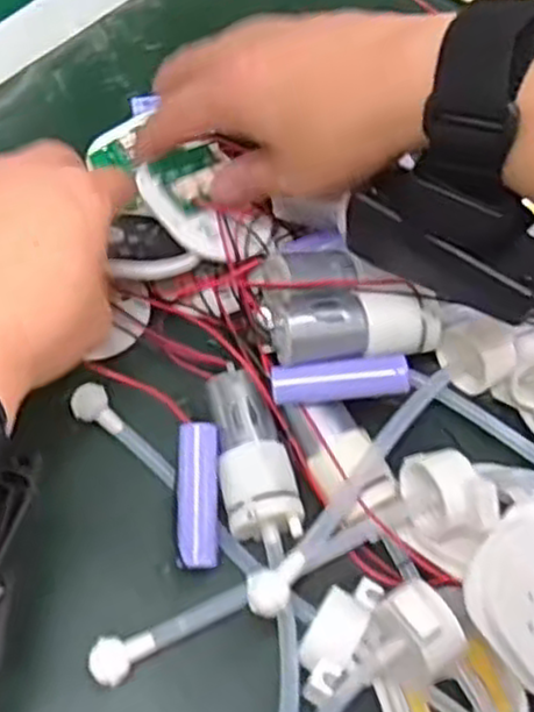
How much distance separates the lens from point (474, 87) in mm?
242

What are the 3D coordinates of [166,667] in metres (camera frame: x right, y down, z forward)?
(-0.034, 0.104, 0.291)

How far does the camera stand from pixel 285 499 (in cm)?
29.8

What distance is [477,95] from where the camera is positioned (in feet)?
0.79

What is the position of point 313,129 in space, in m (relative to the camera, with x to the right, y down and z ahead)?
(0.016, -0.076, 0.277)

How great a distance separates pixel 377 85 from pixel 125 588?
7.60 inches

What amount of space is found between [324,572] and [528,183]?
5.81 inches

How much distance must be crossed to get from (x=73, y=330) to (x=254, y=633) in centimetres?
12.2

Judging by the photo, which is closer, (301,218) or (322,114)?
(322,114)

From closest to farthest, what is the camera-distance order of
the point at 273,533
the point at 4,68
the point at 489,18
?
the point at 489,18, the point at 273,533, the point at 4,68

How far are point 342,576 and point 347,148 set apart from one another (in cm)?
14.6

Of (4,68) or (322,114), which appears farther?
(4,68)

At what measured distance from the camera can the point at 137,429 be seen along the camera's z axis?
325 millimetres

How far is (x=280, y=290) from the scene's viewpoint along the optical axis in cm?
31.7

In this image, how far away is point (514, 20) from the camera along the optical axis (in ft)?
0.81

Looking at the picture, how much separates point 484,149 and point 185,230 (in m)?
0.13

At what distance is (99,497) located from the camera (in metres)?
0.32

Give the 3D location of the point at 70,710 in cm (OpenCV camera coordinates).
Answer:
(-6.5, 11.5, 28.3)

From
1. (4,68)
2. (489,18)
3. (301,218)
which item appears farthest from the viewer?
(4,68)

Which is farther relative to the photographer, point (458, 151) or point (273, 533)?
point (273, 533)

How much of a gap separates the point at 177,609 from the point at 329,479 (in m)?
0.07

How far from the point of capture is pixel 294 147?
285mm

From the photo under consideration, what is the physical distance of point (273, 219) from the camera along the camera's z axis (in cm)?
35.5
